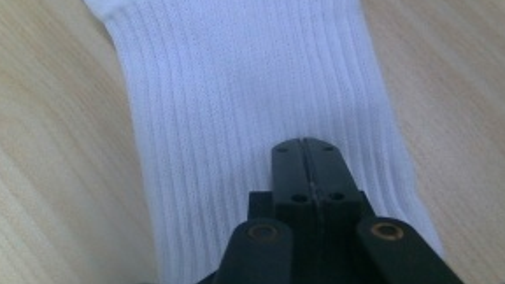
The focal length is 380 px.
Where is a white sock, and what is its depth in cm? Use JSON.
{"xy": [230, 14], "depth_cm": 10.9}
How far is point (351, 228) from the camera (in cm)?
6.6
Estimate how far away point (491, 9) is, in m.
0.118
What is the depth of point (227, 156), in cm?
10.6
